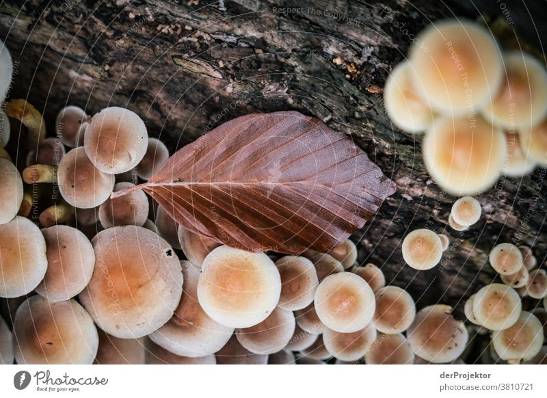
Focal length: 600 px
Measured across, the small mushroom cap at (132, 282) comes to 1.3 inches.
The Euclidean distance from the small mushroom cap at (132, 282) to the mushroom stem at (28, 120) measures 2.3 inches.
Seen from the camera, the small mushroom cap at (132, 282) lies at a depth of 6.8 inches.
